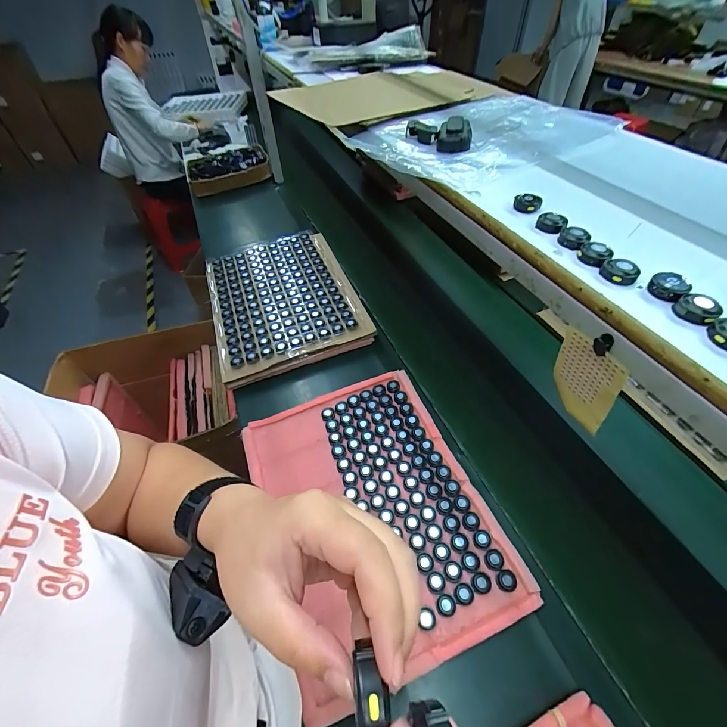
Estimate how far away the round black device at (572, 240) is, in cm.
36.6
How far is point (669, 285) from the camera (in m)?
0.30
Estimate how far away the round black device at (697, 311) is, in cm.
29.1
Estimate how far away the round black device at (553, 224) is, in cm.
38.8
